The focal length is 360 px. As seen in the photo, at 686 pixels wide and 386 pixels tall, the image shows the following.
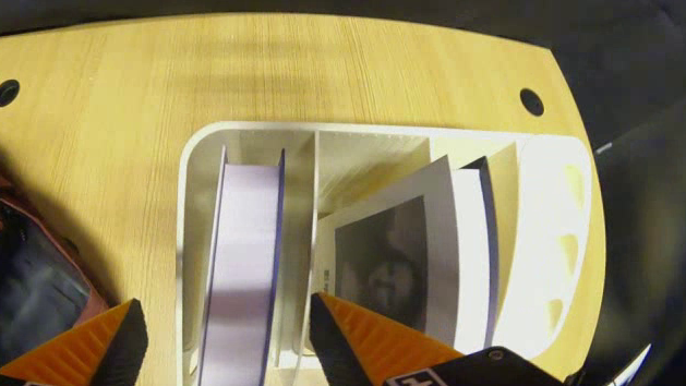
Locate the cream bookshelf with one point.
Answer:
[539, 236]

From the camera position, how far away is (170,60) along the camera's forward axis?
16.04 inches

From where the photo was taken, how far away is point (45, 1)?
279mm

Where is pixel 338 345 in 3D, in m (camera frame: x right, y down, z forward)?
(0.003, 0.064, 0.121)

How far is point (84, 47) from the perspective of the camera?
37.9 centimetres

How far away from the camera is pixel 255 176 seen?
0.168 metres

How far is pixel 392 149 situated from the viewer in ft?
0.887

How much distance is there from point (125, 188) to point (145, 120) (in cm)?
10.4

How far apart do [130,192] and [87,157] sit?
0.276ft

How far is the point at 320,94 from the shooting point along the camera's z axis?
1.444ft

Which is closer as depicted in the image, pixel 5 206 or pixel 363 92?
pixel 5 206

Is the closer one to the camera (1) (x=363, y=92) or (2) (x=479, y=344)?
(2) (x=479, y=344)

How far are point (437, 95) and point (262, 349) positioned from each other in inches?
17.53

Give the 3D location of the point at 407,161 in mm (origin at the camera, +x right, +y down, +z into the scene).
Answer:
(55, -27, 289)

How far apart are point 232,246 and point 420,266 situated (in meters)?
0.109

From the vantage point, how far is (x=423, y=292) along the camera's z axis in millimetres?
193

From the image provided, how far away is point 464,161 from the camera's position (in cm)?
29.9

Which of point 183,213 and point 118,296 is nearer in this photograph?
point 183,213
